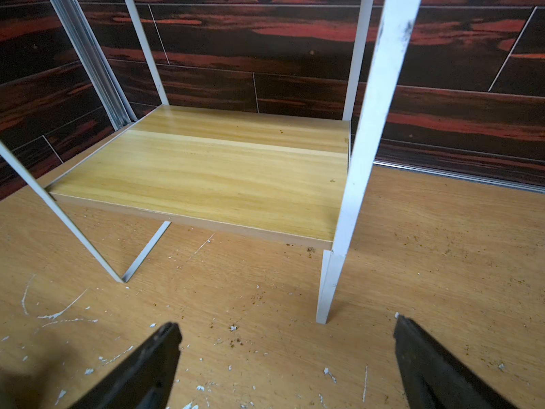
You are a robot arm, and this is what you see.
What depth would a depth sensor at the camera report for pixel (117, 312) in cm? Roughly is fine. Digits only.
31
What is the distance between pixel (186, 135) and pixel (331, 282), measured point to point in cm? Roughly is fine. Digits only.
24
Estimate how far from the lens pixel (274, 256) is. Give it in cm. Roughly is fine. Digits only.
36
